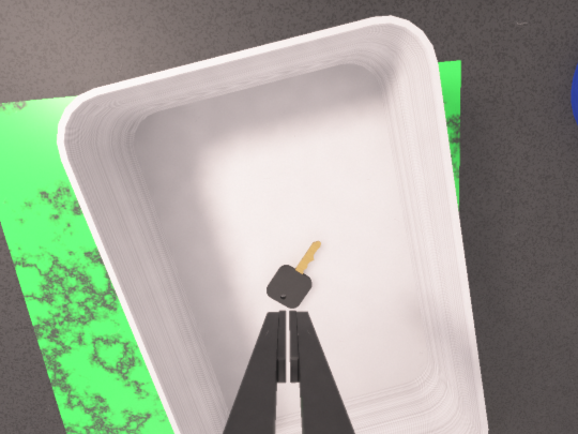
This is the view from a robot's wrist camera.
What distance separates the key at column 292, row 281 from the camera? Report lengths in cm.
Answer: 22 cm
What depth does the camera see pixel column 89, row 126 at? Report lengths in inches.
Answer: 6 in
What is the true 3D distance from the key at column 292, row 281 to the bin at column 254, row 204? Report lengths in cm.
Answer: 6 cm
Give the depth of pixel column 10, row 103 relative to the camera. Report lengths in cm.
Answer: 19 cm
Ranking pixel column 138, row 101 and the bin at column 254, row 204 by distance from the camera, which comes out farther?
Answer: The bin at column 254, row 204
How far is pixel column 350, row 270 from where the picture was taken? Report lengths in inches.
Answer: 9 in
